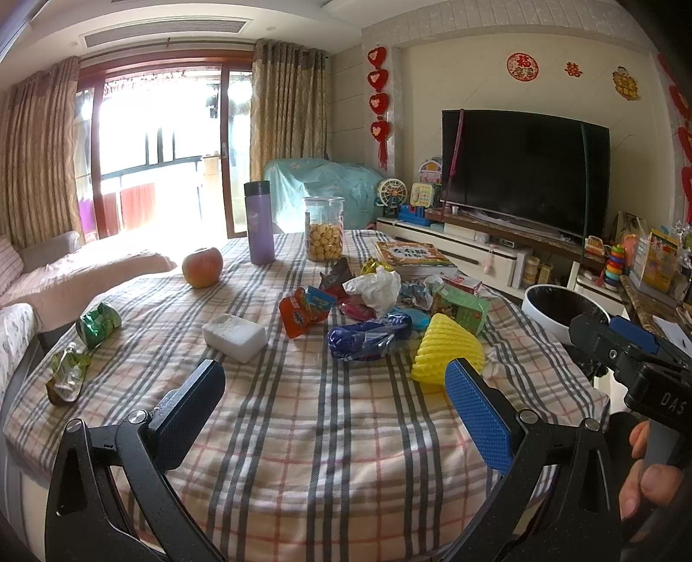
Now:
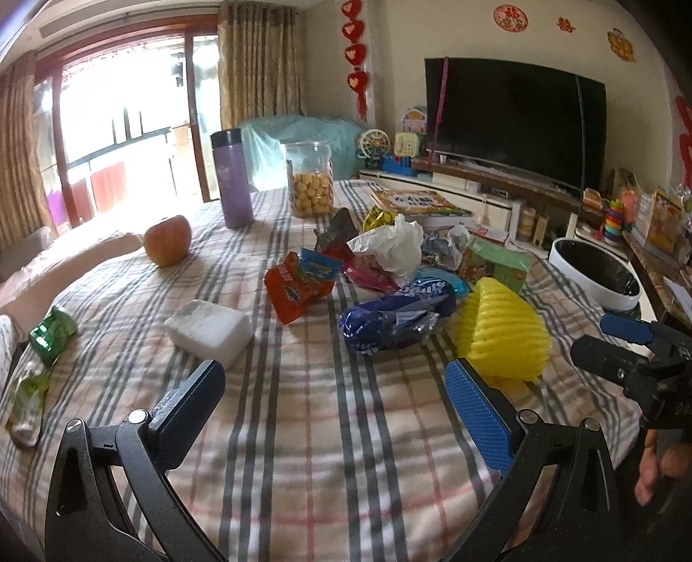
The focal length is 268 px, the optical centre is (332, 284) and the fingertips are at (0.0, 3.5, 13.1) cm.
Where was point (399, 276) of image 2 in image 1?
[377, 311]
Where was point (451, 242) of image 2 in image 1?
[426, 288]
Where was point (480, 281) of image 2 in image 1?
[434, 316]
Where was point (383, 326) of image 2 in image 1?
[355, 341]
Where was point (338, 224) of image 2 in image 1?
[340, 269]
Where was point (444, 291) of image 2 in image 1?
[404, 321]
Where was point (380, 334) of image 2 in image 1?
[353, 347]
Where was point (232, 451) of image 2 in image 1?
[242, 412]
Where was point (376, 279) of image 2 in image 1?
[362, 312]
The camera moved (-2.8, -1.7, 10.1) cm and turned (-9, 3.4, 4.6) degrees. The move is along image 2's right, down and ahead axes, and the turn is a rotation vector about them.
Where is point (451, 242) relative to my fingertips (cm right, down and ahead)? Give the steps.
Match in image 1: (426, 288)
Lens distortion: too large to triangulate
Depth ≈ 30.5 cm
Right of the camera ≈ 14.7 cm
Down from the camera ≈ -5.2 cm
Offset = (right, down, depth) − fingertips = (14.7, -5.2, 30.5) − (0.0, 3.5, 13.1) = (14.7, -8.7, 17.4) cm
Between the fingers? no
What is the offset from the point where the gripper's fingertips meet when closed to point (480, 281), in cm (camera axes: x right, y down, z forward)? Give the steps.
Match in image 1: (434, 316)
Lens distortion: too large to triangulate
Depth ≈ 21.0 cm
Right of the camera ≈ 13.0 cm
Down from the camera ≈ -0.3 cm
Offset = (right, down, depth) − fingertips = (13.0, -0.3, 21.0) − (0.0, 3.5, 13.1) = (13.0, -3.8, 7.9) cm
Between the fingers? no
